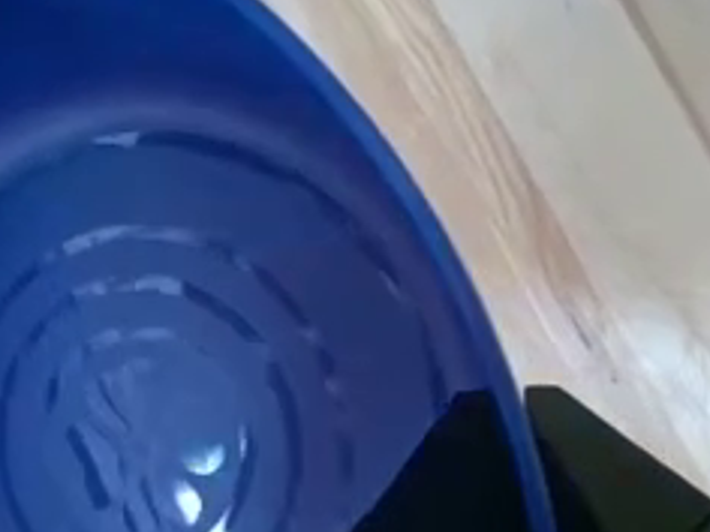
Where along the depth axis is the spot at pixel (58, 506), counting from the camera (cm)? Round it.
14 cm
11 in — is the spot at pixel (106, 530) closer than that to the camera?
Yes
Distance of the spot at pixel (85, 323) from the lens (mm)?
130 mm
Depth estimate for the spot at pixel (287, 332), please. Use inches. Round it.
5 in
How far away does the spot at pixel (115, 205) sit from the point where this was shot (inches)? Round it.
5 in
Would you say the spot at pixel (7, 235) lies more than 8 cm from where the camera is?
Yes
